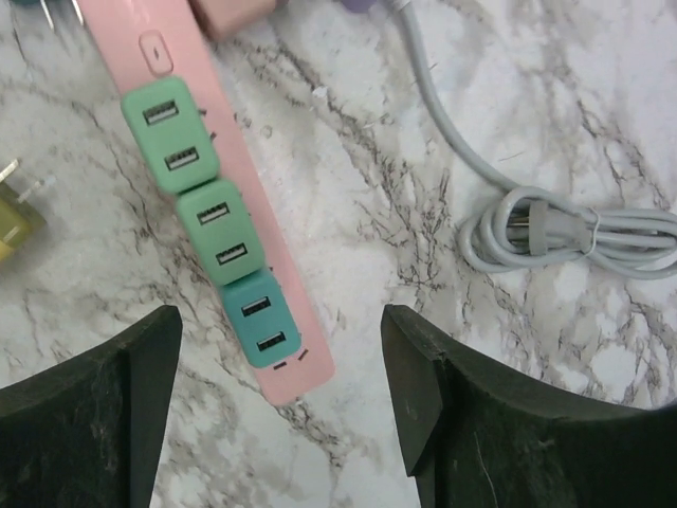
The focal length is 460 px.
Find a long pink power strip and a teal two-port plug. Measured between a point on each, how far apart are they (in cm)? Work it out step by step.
Long pink power strip: pixel (146, 32), depth ≈ 20.0 cm
Teal two-port plug: pixel (255, 306), depth ≈ 19.5 cm
Offset across the image ≈ 12.9 cm
Depth offset = 20.0 − 19.5 = 0.5 cm
Distance = √(offset across the image² + depth offset²) = √(12.9² + 0.5²) = 12.9 cm
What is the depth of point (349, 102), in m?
0.261
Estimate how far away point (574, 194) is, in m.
0.320
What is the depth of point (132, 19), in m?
0.198
